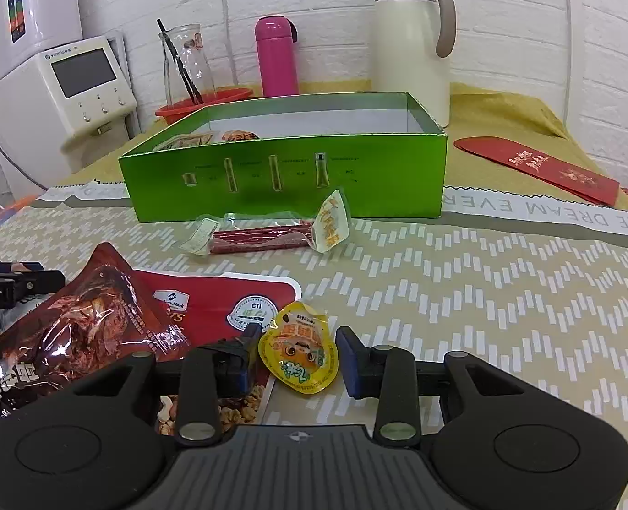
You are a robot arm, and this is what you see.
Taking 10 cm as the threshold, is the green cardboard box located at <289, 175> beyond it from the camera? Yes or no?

yes

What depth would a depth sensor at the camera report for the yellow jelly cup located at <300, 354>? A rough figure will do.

13 cm

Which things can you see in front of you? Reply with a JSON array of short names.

["green box", "small yellow packet", "clear wrapped snack stick", "dark red food packet", "red and white snack bag", "pink bottle", "white jug", "glass jar", "red envelope", "white device with a screen", "patterned tablecloth", "black gripper"]

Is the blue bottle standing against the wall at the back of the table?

The bottle at the back of the table is pink, not blue.

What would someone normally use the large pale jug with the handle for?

It is normally used for holding and pouring drinks or water.

